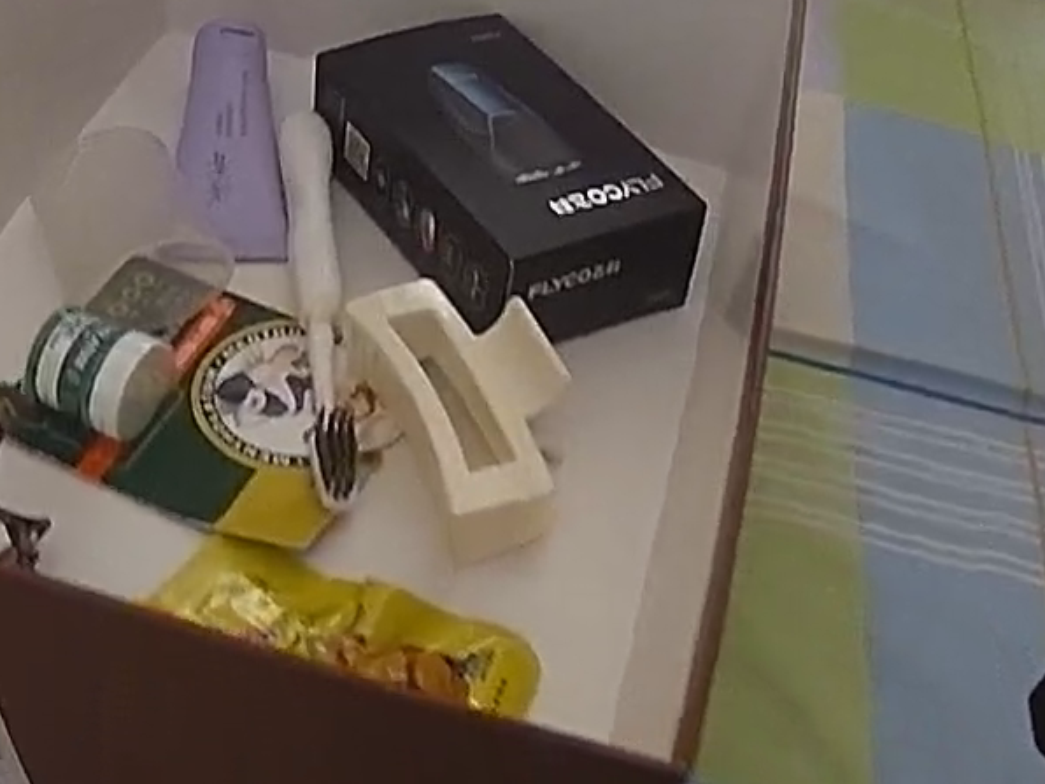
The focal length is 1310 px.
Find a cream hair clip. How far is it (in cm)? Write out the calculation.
Location: (463, 428)
Endpoints: (405, 440), (560, 354)
Apparent size = sqrt((560 - 405)^2 + (440 - 354)^2) = 177 px
True size ≈ 5.0 cm
Distance from the camera = focal length * true size / apparent size = 1310 * 5.0 / 177 = 37.0 cm
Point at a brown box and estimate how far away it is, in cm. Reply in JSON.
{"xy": [218, 779], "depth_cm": 25.1}
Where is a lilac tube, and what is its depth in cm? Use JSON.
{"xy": [239, 139], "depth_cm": 44.7}
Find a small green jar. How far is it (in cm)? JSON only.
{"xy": [95, 367], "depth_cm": 36.5}
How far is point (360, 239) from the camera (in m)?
0.445
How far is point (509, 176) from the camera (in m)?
0.405
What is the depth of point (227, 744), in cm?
23.9
